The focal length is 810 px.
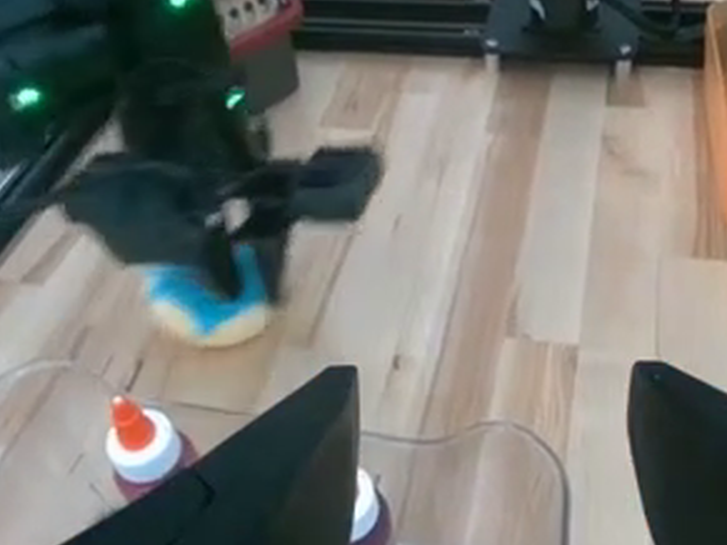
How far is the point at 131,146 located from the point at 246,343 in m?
0.15

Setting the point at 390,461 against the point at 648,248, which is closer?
the point at 390,461

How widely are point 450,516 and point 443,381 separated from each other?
84mm

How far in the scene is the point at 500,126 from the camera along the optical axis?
62.8 cm

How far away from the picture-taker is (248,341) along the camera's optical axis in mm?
510

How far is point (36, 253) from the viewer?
59.5 cm

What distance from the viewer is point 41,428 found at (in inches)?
19.16

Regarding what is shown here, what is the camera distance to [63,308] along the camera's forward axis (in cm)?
55.2

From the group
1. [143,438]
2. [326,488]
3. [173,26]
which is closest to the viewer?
[326,488]

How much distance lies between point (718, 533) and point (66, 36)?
1.134 feet

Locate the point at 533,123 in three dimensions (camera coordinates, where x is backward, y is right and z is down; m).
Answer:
(-0.625, 0.134, -0.117)

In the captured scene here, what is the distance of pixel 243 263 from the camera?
0.45m

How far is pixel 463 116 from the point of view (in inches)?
25.39

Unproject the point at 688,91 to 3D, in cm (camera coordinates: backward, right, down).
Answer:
(-62.6, 26.1, -14.6)

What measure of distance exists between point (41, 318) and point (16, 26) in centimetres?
25.0

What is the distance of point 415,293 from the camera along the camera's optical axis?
51.9 centimetres

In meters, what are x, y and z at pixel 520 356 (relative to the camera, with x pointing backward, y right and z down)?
(-0.472, 0.093, 0.049)

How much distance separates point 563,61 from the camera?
0.66 meters

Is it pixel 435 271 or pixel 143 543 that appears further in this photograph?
pixel 435 271

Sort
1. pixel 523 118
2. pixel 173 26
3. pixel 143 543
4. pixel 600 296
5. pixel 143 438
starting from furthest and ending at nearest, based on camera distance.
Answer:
1. pixel 523 118
2. pixel 600 296
3. pixel 173 26
4. pixel 143 438
5. pixel 143 543

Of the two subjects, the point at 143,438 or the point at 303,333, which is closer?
the point at 143,438
